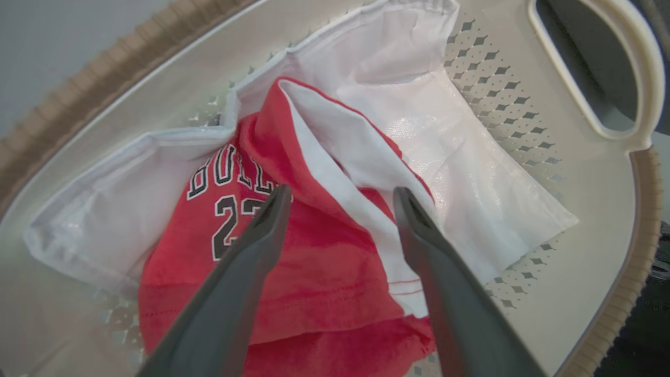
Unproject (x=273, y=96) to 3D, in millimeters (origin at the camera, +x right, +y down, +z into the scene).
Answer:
(-30, -41, 123)

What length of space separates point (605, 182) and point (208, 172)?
0.786 ft

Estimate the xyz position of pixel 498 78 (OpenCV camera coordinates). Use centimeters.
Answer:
(11.7, -7.3, 17.9)

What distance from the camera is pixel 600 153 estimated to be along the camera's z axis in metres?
0.152

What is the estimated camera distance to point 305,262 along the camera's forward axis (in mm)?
120

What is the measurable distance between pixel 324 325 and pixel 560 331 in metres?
0.138

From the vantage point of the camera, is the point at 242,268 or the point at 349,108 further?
the point at 349,108

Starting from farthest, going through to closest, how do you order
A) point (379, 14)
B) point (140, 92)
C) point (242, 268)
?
point (379, 14) → point (140, 92) → point (242, 268)

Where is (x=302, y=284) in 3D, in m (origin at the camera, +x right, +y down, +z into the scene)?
(-0.016, 0.049, 0.118)

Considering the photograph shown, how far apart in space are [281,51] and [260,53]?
0.013 metres

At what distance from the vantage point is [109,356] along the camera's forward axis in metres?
0.102

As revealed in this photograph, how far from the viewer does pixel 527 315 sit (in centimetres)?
15.8

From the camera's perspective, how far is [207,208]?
5.01 inches

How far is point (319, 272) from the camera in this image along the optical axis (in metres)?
0.119

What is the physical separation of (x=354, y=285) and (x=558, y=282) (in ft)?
0.469

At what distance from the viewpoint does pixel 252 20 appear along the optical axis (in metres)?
0.102

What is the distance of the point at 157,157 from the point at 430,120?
18.9cm

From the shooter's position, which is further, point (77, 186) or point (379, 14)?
point (379, 14)

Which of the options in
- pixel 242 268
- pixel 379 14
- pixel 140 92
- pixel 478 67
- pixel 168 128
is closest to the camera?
pixel 242 268

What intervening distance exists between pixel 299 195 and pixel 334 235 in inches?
1.05

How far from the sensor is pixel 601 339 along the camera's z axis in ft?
0.407

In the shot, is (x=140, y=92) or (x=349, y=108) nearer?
(x=140, y=92)

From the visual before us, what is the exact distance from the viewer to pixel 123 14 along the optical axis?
20.5cm
